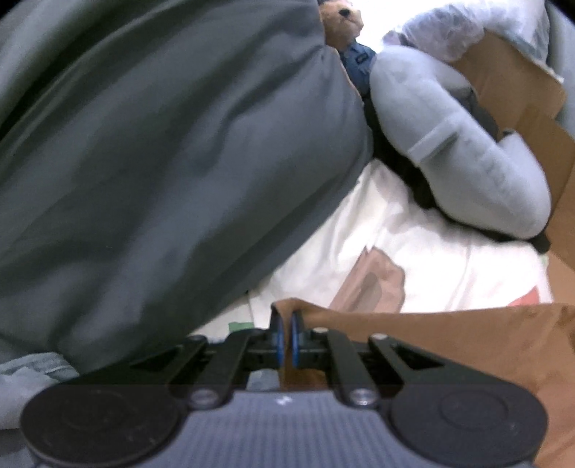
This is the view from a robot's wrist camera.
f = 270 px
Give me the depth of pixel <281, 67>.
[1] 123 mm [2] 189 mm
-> [2] 189 mm
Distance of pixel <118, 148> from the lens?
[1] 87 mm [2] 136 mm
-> [2] 136 mm
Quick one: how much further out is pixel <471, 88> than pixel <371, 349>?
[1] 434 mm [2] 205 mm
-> [2] 205 mm
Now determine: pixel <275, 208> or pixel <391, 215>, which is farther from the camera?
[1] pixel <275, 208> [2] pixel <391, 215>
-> [2] pixel <391, 215>
